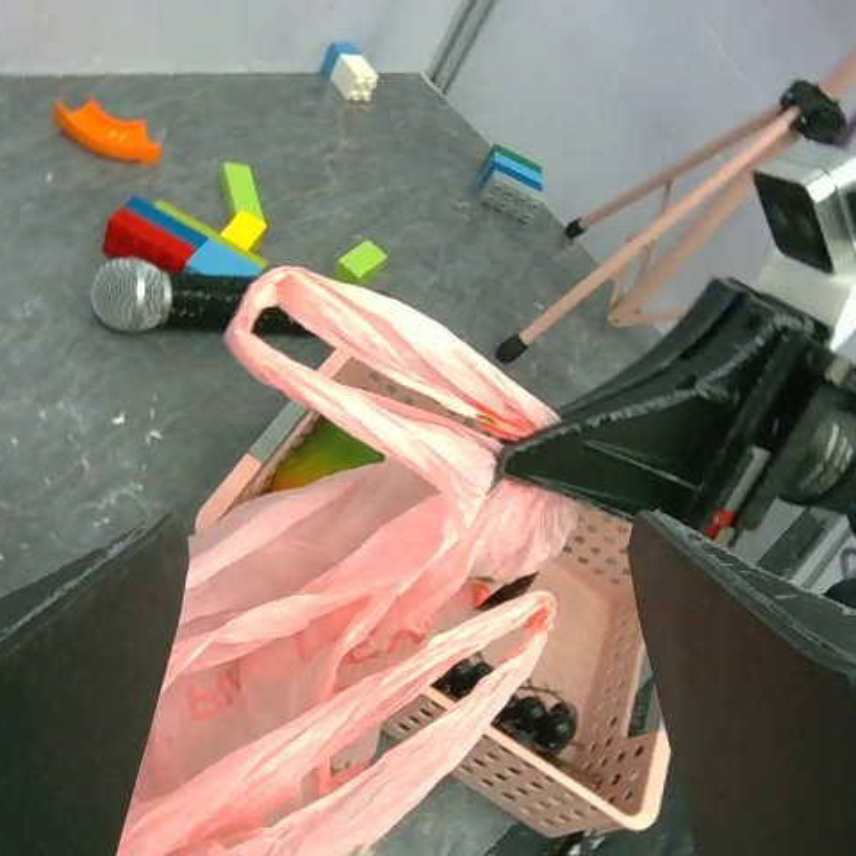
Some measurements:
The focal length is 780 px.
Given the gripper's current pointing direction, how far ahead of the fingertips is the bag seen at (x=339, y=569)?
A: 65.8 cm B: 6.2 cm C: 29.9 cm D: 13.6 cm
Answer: B: 6.2 cm
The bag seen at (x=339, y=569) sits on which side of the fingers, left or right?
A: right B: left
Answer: B: left
